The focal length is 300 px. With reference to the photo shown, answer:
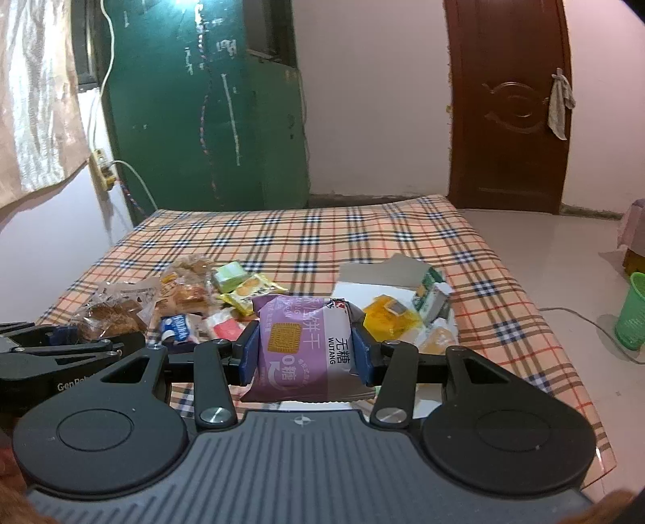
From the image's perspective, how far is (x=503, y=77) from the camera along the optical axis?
1.21 metres

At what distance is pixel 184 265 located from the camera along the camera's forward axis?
0.47 metres

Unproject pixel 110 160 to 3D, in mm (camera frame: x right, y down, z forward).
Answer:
(-745, -360, 929)

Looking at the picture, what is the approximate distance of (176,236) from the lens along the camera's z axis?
68.2 cm

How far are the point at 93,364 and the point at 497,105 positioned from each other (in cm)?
193.7

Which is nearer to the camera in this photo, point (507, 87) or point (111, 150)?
point (111, 150)

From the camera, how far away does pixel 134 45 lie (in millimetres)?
719

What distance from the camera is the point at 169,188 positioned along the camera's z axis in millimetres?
980

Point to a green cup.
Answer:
[633, 315]

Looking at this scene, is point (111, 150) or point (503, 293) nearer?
point (503, 293)

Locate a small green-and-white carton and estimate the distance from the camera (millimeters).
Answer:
[431,296], 352 millimeters

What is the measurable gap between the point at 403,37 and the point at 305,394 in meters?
1.73

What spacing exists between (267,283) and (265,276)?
63 mm

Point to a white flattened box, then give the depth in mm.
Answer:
(363,290), 449 mm

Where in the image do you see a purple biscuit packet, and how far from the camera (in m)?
[300, 347], 0.119 m

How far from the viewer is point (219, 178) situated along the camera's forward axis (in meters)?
0.93

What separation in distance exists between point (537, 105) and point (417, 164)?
928 mm

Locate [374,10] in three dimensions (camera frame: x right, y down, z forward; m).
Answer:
(0.373, -1.297, 1.164)

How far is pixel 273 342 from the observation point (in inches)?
4.77

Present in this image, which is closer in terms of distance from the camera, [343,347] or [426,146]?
[343,347]

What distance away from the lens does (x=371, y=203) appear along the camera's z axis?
68.31 inches

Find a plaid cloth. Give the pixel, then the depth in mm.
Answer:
[323,238], 613 mm
